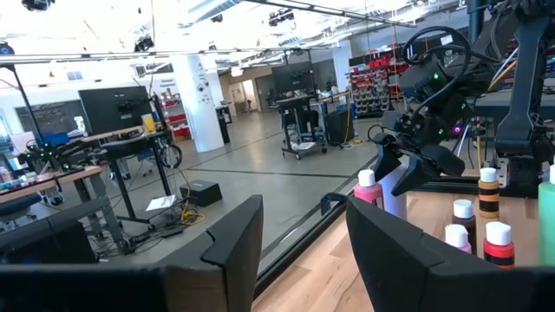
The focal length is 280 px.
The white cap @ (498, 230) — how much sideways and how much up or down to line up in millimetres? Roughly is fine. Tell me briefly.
Move the gripper 281 mm right and 162 mm down.
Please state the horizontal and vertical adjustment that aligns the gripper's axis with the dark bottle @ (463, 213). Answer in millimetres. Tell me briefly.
Shift 272 mm right and 171 mm down.
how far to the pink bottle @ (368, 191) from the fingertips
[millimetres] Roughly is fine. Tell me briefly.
About 410 mm from the pink bottle @ (368, 191).
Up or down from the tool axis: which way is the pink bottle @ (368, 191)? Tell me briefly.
Shift down.
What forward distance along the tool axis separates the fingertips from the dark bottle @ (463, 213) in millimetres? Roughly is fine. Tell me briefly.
280 mm in the pointing direction.
